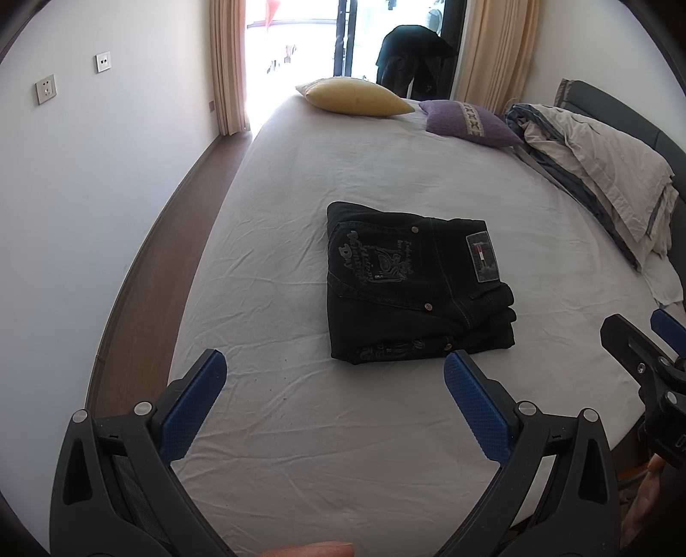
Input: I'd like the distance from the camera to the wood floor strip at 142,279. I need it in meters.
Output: 1.13 m
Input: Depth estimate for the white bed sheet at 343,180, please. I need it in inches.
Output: 20 in
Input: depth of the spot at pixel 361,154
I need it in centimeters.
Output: 61 cm
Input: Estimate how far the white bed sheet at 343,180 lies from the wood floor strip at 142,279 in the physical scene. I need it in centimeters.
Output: 125 cm
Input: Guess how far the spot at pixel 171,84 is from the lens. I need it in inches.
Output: 40 in
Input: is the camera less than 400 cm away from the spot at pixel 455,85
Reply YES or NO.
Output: YES
